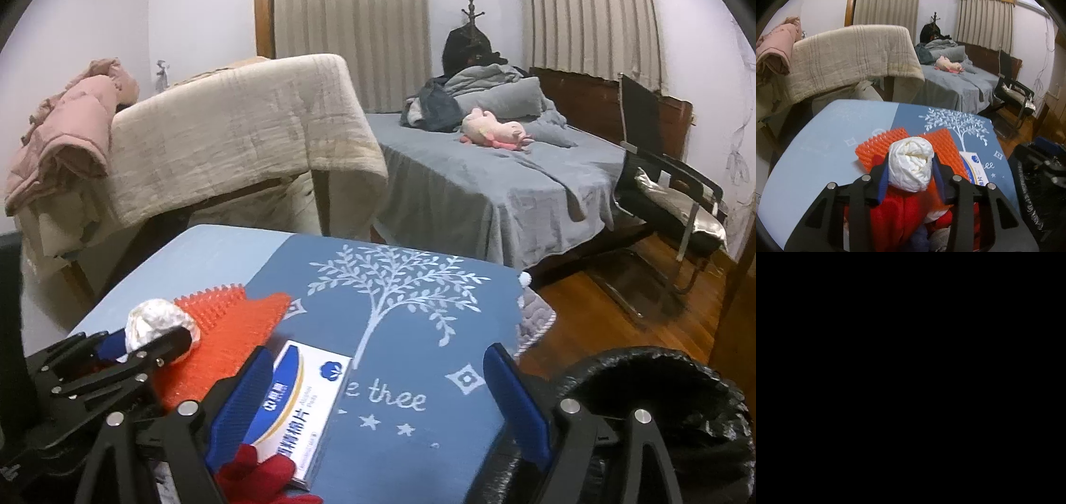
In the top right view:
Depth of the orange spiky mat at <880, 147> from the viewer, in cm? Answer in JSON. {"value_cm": 18.6}
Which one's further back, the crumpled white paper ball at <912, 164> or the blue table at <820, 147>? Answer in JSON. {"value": "blue table"}
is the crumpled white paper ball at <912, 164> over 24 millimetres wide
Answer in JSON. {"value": true}
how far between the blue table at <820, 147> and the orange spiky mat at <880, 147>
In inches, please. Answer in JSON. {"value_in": 6.3}
